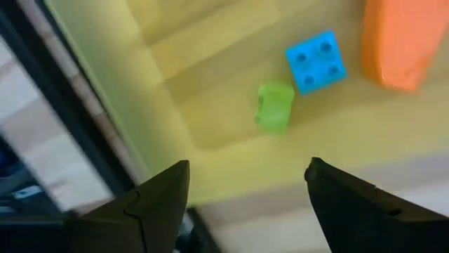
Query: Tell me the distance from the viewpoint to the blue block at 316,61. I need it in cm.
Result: 14.7
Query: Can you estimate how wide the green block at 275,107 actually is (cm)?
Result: 2.2
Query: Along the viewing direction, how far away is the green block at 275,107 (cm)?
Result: 15.8
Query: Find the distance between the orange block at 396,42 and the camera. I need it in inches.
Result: 5.0
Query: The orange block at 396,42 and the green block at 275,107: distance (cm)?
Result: 7.8
